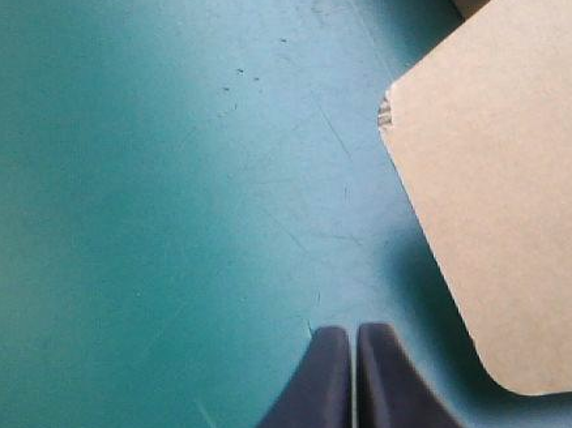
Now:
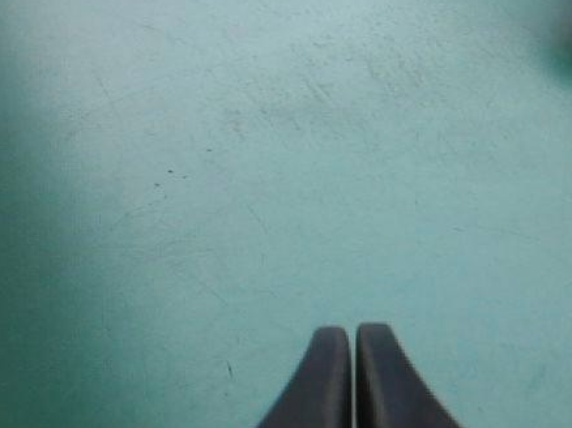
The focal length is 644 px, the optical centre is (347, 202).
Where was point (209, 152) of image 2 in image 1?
[283, 42]
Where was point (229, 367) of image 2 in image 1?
[309, 328]
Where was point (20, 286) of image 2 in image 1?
[89, 215]
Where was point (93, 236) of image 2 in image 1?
[160, 156]
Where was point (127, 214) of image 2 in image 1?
[195, 128]
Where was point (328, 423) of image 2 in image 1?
on the gripper
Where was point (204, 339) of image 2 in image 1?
[283, 293]
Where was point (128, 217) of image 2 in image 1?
[196, 131]
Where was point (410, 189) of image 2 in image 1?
hidden
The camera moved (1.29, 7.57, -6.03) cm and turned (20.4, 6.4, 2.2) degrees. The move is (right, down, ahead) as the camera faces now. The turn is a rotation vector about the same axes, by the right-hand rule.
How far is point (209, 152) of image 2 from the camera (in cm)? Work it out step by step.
In image 1: (283, 42)
Lens distortion: small
Corrected for the turn = (283, 42) rotated by (-20.4, -6.4, -2.2) degrees = (209, 278)
Parallax in y = 278 - 152 = 126 px
Pixels from centre = 278 - 202 = 76 px
Depth = (focal length * move down - pixels from centre * move ahead) / parallax = (644 * 7.57 - 76 * (-6.03)) / 126 = (4875.08 - (-458.28)) / 126 = 5333.36 / 126 = 42.3 cm
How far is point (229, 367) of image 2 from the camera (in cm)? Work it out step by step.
In image 1: (309, 328)
Lens distortion: small
Corrected for the turn = (309, 328) rotated by (-20.4, -6.4, -2.2) degrees = (234, 604)
Parallax in y = 604 - 367 = 237 px
Pixels from centre = 604 - 202 = 402 px
Depth = (focal length * move down - pixels from centre * move ahead) / parallax = (644 * 7.57 - 402 * (-6.03)) / 237 = (4875.08 - (-2424.06)) / 237 = 7299.14 / 237 = 30.8 cm
